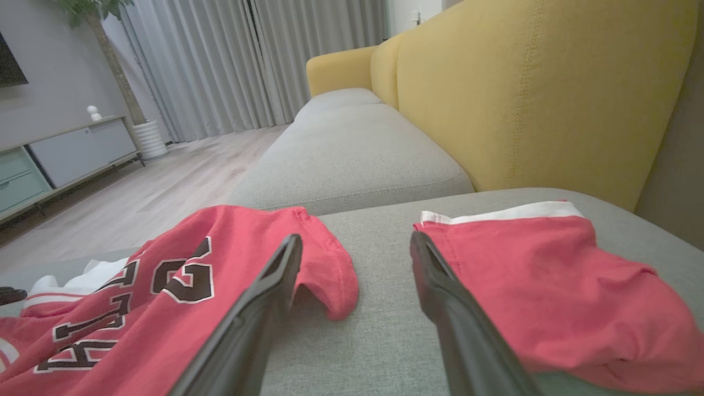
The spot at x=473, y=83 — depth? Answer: 55.5 cm
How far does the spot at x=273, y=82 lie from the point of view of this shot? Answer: 322.2 cm
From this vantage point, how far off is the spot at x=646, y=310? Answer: 16.2 cm
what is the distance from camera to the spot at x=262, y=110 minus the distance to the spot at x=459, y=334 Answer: 330.9 cm
